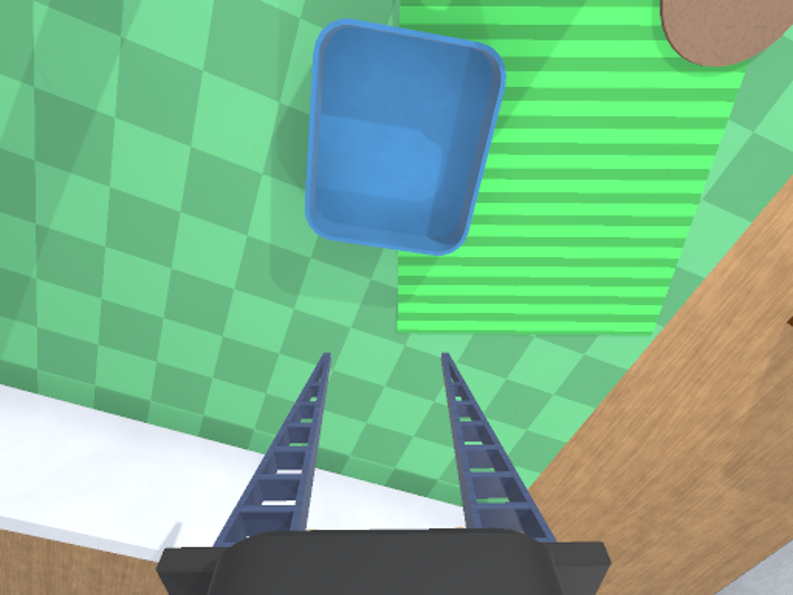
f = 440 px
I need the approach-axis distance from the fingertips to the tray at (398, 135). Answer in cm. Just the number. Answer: 20.5
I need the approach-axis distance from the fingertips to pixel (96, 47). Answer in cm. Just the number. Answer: 21.8
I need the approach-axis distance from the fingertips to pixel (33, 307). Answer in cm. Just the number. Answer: 21.4
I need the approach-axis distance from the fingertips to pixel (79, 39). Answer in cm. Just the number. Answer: 21.8
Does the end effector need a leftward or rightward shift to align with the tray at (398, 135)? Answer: right
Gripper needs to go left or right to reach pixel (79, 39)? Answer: left
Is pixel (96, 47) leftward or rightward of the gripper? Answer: left
